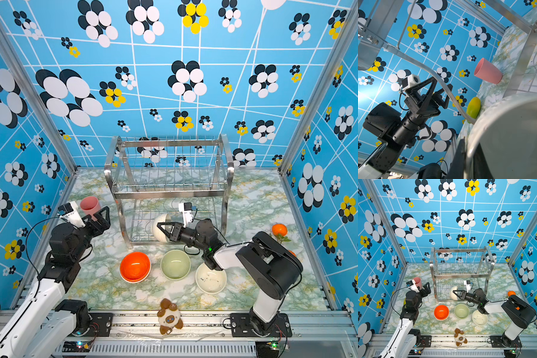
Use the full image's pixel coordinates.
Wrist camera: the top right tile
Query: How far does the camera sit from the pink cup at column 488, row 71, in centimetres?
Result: 37.6 centimetres.
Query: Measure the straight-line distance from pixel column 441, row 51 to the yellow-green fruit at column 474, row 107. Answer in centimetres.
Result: 38.6 centimetres.
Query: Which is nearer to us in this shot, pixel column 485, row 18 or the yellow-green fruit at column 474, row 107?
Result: The yellow-green fruit at column 474, row 107.
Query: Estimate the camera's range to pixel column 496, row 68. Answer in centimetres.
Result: 38.5 centimetres.
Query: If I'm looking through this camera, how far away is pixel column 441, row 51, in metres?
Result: 0.640 metres.
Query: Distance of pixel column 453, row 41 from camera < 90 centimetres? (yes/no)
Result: Yes.
